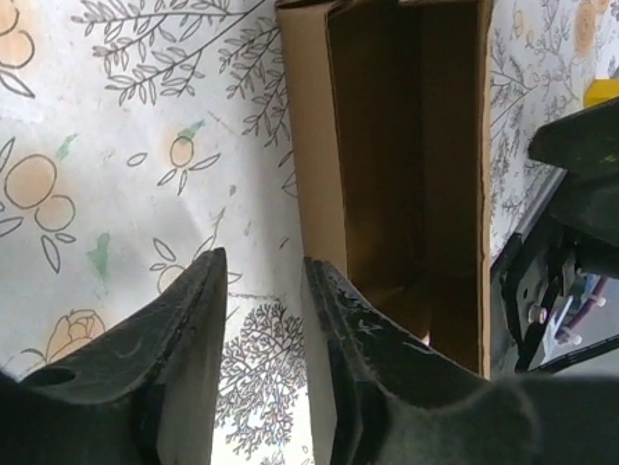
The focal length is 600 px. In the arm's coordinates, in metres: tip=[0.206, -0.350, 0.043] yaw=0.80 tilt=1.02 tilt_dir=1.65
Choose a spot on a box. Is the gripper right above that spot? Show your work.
Box: pixel (383, 38)
Going straight down, the gripper lands at: (184, 249)
Gap right in the image ≈ 0.084 m
Gap up in the image ≈ 0.063 m
Image right, in the arm's axes = (cos(yaw), sin(yaw)) = (cos(0.80), sin(0.80)) = (0.697, 0.717)
Image up, in the arm's axes = (-sin(yaw), cos(yaw)) = (-0.717, 0.697)
Move = gap right × image right + gap up × image up = 0.084 × (0.697, 0.717) + 0.063 × (-0.717, 0.697) = (0.013, 0.104) m
New position = tip + move = (0.206, -0.350) + (0.013, 0.104) = (0.219, -0.246) m
Length of the move = √(0.013² + 0.104²) = 0.105 m
Lined up (within 0.02 m)? 0.105 ≥ 0.02, so no
